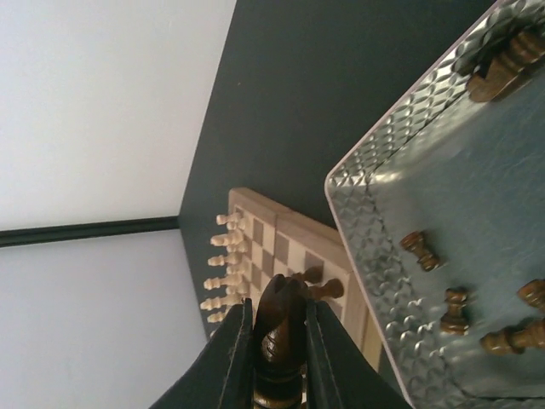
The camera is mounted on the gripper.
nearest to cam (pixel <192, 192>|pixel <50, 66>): pixel <50, 66>
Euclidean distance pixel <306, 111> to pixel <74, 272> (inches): 28.9
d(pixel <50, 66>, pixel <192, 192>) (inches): 14.3
